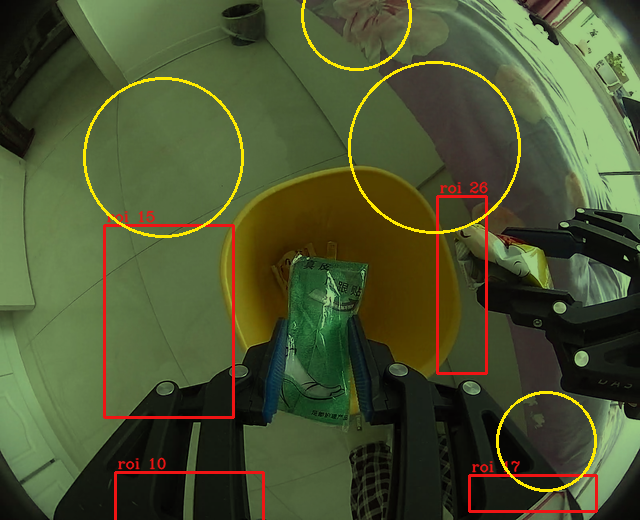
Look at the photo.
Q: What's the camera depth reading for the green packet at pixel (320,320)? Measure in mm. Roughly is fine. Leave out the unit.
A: 122
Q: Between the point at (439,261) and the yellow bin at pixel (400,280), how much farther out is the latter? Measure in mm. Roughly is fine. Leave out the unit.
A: 99
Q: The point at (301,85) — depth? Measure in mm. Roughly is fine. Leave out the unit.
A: 650
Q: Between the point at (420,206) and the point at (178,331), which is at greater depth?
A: point at (178,331)
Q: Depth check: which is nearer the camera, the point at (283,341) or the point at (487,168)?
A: point at (283,341)
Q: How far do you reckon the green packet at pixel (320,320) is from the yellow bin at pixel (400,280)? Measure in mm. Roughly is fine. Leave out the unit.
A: 238
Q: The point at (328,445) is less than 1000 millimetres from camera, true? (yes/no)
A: yes
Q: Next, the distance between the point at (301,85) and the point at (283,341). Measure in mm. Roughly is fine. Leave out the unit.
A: 827
